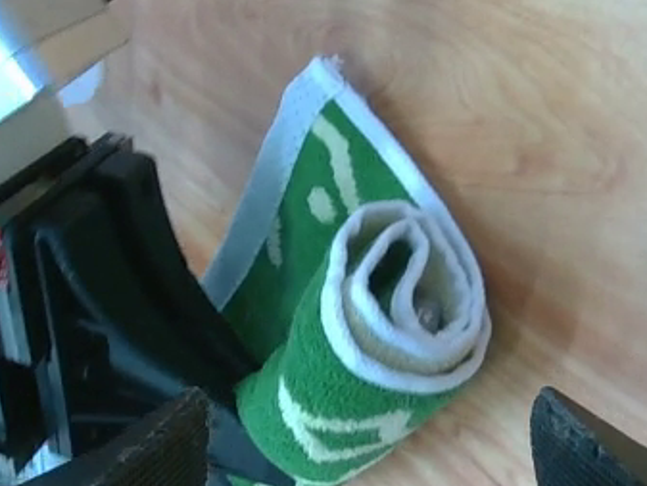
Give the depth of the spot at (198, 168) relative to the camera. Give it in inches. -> 15.0
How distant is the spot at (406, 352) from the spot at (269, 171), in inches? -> 4.4
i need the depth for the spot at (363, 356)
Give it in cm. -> 17.7
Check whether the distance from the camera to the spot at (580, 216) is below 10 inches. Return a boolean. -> True
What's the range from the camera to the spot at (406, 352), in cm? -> 17.6
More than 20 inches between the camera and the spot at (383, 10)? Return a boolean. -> False
